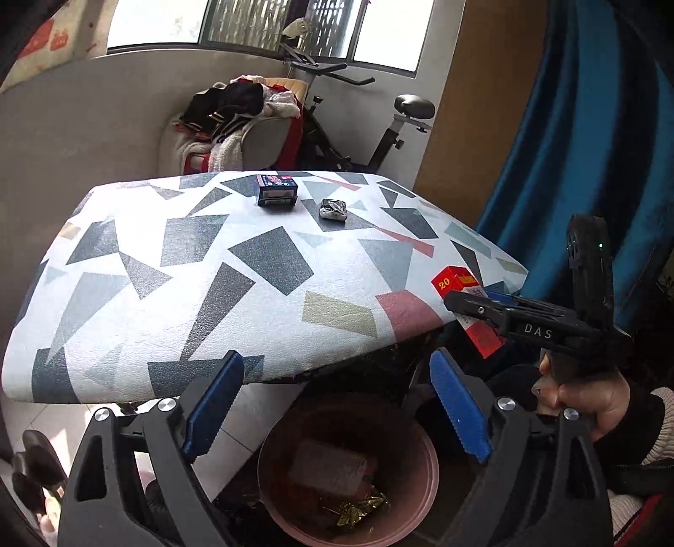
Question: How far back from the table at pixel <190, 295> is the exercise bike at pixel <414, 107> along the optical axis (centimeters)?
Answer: 68.8

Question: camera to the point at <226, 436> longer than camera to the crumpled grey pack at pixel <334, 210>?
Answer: Yep.

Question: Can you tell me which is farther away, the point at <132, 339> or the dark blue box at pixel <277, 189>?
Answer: dark blue box at pixel <277, 189>

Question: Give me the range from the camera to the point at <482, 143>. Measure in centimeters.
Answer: 68.4

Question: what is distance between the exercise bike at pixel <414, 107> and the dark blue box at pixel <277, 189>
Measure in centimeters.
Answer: 92.1

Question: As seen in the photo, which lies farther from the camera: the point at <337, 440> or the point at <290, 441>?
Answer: point at <337, 440>

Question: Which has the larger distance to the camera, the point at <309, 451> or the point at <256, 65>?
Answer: point at <256, 65>

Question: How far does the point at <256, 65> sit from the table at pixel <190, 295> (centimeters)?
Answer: 162.2

